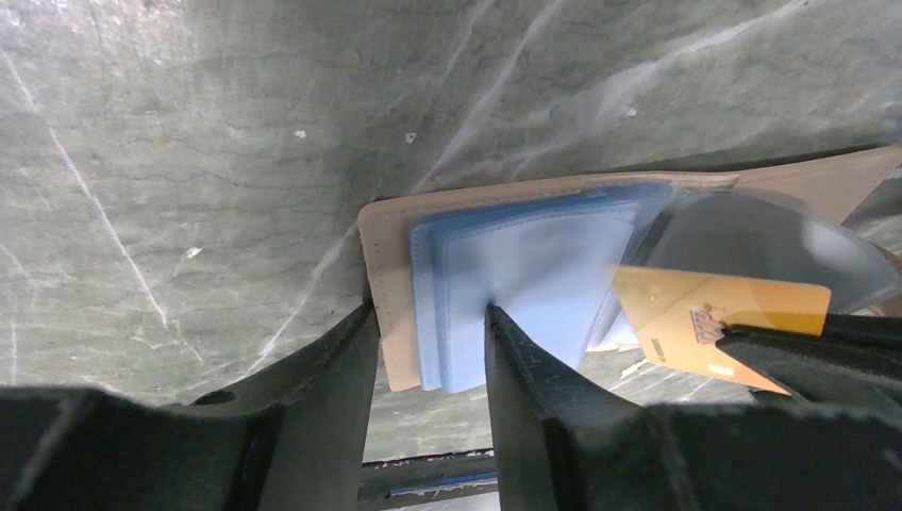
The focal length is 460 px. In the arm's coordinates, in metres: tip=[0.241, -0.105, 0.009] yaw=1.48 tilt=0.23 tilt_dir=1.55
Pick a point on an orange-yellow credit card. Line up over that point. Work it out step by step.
Orange-yellow credit card: pixel (681, 303)
Spot straight below the gripper: (431, 312)
Offset right in the image ≈ 0.080 m
Offset up in the image ≈ 0.000 m
Image right, in the arm's axes = (cos(yaw), sin(yaw)) = (cos(1.48), sin(1.48)) = (0.091, 0.996)
Image up, in the arm's axes = (-sin(yaw), cos(yaw)) = (-0.996, 0.091)
Move = offset right × image right + offset up × image up = 0.080 × (0.091, 0.996) + 0.000 × (-0.996, 0.091) = (0.007, 0.080) m
Target = tip + move = (0.241, -0.105) + (0.007, 0.080) = (0.248, -0.025) m
Length of the move = √(0.007² + 0.080²) = 0.080 m
Lined up before the move (within 0.02 m)? 0.080 ≥ 0.02, so no
